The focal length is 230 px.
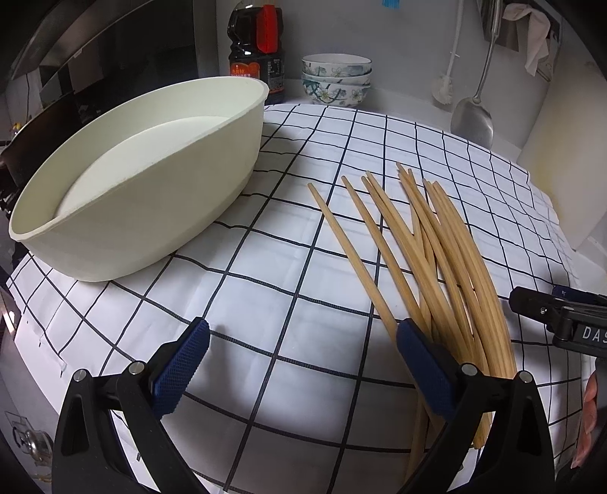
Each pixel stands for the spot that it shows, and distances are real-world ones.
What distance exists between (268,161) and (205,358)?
193 millimetres

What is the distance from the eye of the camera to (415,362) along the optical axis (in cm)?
8.5

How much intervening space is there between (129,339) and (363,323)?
143 mm

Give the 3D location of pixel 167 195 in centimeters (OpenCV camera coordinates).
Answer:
(-7.1, -3.1, 10.3)

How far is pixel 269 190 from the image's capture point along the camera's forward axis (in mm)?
195

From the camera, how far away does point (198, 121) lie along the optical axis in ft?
0.814

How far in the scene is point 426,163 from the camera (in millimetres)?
250

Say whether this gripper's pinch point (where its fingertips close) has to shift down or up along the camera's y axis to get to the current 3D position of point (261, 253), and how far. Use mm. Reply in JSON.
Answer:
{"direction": "up", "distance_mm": 36}

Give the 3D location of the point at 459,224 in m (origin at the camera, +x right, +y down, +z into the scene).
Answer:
(0.145, -0.028, 0.181)

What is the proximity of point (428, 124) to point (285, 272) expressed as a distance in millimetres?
440

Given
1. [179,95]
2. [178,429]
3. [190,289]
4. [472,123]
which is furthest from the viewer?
[472,123]

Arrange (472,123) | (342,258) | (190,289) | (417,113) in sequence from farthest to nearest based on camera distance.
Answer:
(417,113) → (472,123) → (342,258) → (190,289)

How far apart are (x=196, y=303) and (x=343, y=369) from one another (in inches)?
3.69

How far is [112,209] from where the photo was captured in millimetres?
82

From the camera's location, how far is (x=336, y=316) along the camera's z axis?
0.131 metres

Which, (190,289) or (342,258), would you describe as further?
(342,258)

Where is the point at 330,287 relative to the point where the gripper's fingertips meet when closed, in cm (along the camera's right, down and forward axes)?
(1.7, -1.5, 1.2)

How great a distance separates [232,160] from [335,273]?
9.9 centimetres

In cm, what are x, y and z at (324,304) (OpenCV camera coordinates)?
(1.2, 3.0, 13.5)

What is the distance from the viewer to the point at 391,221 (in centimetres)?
17.1

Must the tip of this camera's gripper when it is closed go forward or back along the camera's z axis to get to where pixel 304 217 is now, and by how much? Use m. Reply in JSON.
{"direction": "forward", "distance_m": 0.047}

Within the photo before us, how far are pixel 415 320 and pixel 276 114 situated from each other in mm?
318

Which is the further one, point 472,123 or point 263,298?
point 472,123

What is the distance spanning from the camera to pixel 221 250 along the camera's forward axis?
0.152m

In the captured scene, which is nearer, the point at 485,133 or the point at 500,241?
the point at 500,241

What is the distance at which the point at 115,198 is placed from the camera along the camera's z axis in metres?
0.079

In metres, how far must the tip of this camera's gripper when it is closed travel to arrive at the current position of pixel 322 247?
0.051
